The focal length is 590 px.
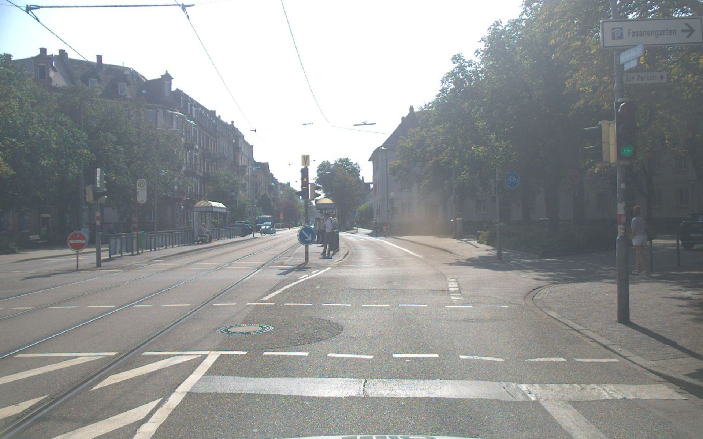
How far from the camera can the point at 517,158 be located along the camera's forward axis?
2984cm

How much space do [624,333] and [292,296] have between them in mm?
6253

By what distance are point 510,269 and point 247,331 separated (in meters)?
11.4

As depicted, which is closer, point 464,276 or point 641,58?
point 641,58

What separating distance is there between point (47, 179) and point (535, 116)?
32.4m

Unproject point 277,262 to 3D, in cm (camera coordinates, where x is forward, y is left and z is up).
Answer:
(2192, 295, -165)

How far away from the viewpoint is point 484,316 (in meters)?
9.49

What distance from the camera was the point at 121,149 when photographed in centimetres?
4690

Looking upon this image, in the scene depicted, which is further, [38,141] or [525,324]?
[38,141]

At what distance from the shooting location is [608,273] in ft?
52.3

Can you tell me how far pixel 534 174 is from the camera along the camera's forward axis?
28.8 metres

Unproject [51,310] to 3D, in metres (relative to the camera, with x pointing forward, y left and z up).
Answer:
(10.62, 5.49, -1.61)

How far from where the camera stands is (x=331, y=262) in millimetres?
21340

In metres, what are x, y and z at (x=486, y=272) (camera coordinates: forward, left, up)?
(16.99, -3.72, -1.55)

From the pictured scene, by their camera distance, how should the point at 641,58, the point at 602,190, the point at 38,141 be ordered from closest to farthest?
the point at 641,58 < the point at 38,141 < the point at 602,190

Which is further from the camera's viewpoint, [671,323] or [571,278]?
[571,278]

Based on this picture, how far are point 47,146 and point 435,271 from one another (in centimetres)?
2975

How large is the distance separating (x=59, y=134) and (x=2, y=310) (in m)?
30.2

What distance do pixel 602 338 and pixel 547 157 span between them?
2019cm

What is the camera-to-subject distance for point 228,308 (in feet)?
33.5

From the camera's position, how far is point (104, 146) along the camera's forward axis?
45.6 m

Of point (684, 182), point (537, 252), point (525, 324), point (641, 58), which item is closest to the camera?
point (641, 58)

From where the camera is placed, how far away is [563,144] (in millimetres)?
26773
